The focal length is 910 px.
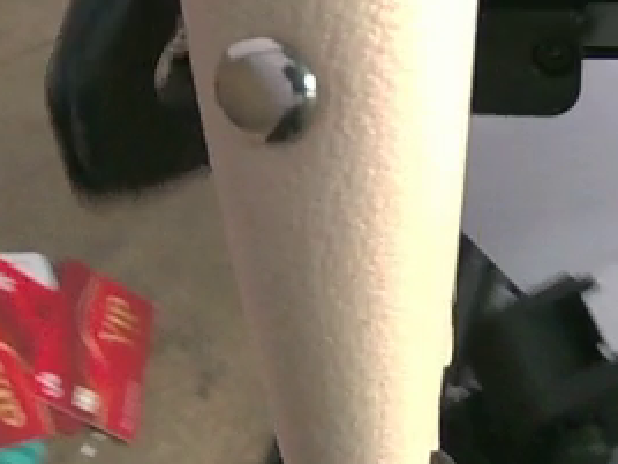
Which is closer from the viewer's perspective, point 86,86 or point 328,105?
point 328,105

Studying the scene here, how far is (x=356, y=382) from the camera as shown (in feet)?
0.22

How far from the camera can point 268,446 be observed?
1.526 ft

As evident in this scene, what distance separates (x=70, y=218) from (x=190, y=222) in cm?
8.4

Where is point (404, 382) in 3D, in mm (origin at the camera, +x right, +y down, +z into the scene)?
(7, 11, 68)

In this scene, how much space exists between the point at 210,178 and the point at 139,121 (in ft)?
1.55

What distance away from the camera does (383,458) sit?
0.230 ft

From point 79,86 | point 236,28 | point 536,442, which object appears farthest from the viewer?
point 536,442

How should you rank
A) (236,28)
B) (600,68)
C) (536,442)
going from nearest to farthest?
(236,28)
(536,442)
(600,68)

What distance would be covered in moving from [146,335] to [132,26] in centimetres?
36.3

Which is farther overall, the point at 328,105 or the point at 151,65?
the point at 151,65

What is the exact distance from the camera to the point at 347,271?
6.2cm

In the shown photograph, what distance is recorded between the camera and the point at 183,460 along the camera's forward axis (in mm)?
422

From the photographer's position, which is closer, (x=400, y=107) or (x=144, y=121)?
(x=400, y=107)

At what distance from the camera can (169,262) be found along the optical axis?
50.3 centimetres

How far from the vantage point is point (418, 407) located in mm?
71

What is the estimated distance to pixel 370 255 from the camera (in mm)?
62

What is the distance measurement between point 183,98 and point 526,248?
26.97 inches

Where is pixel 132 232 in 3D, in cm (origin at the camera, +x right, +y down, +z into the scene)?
(-9.5, 0.0, 49.8)

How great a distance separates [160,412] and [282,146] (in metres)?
0.39

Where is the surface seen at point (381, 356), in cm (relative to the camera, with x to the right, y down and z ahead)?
(0.5, 0.9, 6.6)

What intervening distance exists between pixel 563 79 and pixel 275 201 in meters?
0.11

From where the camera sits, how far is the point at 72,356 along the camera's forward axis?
415 mm
